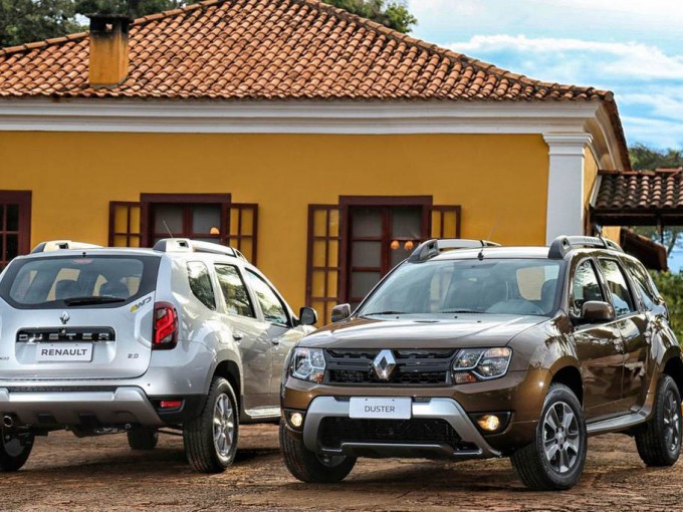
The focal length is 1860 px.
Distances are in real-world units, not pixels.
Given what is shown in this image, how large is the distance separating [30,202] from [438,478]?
1431cm

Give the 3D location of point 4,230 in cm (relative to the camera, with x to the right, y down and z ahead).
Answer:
(-476, -36, 2628)

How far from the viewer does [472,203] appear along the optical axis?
24.9m

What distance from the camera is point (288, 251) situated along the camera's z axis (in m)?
25.5

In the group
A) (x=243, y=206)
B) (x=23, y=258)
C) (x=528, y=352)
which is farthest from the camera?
(x=243, y=206)

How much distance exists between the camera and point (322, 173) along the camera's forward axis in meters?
25.5

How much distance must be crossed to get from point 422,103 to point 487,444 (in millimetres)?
14007

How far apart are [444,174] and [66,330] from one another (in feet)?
40.9

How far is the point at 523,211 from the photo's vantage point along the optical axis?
24.7 metres

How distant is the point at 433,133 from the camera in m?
25.1

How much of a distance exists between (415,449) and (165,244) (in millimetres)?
3465

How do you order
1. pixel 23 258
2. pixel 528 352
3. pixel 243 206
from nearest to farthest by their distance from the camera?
pixel 528 352
pixel 23 258
pixel 243 206

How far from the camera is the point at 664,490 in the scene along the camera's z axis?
12.3 m

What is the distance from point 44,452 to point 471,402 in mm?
6094

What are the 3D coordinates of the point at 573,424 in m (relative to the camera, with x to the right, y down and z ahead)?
(1.49, 1.08, 12.01)

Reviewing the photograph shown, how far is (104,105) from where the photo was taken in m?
26.0

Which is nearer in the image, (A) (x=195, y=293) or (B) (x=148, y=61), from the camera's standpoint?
(A) (x=195, y=293)

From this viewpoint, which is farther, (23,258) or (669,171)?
(669,171)

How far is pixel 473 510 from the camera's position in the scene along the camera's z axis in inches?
419

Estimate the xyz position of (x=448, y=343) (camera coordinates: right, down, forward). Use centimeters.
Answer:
(66, 54, 1144)

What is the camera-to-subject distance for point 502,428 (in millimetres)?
11189

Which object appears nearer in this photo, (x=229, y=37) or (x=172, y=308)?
(x=172, y=308)

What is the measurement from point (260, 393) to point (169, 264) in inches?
82.1
